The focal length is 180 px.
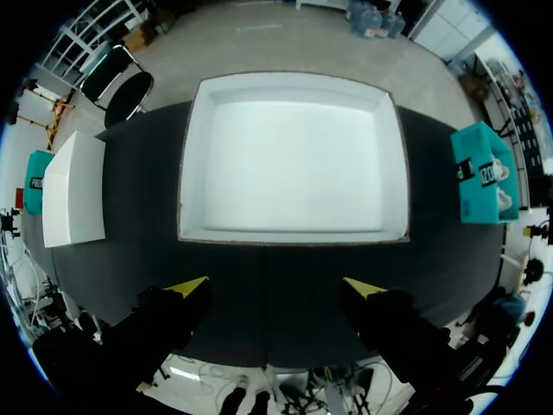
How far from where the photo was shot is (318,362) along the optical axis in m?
0.346

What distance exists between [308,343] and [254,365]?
15.6 cm

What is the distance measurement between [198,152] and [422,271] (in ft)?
1.931

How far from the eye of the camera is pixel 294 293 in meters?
0.348

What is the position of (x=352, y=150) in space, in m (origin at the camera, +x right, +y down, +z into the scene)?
(0.161, -0.131, 0.347)

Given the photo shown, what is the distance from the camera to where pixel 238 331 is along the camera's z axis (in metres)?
0.347

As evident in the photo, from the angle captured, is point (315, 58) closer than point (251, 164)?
No

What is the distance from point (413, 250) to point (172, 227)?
1.842 feet

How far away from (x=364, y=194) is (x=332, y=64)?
114.1 centimetres

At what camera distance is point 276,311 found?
13.68 inches

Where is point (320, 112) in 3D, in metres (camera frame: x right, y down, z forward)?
(0.094, -0.215, 0.347)

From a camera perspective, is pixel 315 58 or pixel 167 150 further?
pixel 315 58

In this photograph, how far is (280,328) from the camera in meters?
0.347

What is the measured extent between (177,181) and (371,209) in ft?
1.365

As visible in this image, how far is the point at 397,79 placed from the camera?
892 millimetres

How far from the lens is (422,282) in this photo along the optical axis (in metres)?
0.344

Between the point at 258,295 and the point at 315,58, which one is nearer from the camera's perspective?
the point at 258,295

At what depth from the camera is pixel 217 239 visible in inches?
9.98

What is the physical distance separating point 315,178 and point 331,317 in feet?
1.000

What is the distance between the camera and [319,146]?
13.67 inches

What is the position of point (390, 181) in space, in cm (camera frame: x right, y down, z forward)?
(22.5, -6.0, 30.9)
